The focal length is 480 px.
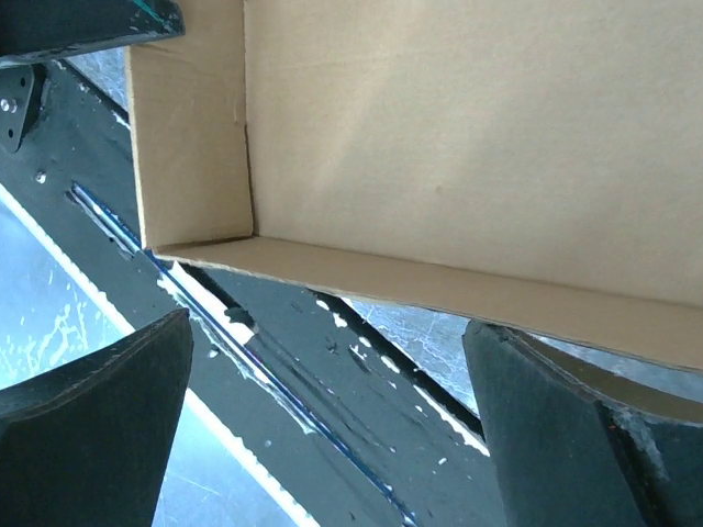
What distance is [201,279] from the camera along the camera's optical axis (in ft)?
0.927

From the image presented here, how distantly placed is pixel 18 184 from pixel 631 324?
0.397 m

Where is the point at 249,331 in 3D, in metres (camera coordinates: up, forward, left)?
(-0.039, 0.273, 0.059)

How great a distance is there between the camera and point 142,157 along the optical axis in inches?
7.98

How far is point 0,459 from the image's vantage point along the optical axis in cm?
6.1

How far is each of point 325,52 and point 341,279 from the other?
104 mm

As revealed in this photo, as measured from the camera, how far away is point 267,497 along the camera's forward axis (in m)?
0.288

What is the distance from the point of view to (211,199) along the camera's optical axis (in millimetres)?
230

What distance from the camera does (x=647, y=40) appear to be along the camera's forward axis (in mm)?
161

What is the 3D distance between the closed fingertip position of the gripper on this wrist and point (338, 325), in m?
0.098

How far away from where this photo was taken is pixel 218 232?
23.5cm

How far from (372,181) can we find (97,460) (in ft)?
0.521

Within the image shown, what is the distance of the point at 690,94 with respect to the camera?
6.27 inches

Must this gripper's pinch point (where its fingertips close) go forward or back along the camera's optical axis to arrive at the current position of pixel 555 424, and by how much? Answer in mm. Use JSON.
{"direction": "back", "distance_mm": 59}

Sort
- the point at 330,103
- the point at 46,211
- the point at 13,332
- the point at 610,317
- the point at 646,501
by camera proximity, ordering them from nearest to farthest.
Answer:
the point at 646,501, the point at 610,317, the point at 330,103, the point at 46,211, the point at 13,332

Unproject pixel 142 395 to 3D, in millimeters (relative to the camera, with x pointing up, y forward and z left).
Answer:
(-30, 107, 48)

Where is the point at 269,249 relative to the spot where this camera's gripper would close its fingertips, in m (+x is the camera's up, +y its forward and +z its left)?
(0.024, 0.079, 0.032)

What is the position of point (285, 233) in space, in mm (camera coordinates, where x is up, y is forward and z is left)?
(16, 244, 34)

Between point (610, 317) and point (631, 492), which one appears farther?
point (610, 317)

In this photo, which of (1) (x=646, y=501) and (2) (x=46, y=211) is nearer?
(1) (x=646, y=501)

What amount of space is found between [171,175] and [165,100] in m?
0.033

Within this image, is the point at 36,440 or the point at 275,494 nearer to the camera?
the point at 36,440

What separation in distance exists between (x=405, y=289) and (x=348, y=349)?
7.8 cm

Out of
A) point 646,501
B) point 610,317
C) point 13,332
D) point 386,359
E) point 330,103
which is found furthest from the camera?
point 13,332

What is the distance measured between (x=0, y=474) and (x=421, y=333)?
0.603ft

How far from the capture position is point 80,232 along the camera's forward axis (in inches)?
12.66

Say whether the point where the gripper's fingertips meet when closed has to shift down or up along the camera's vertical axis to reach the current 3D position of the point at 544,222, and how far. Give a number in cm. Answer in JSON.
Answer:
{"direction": "up", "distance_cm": 3.3}
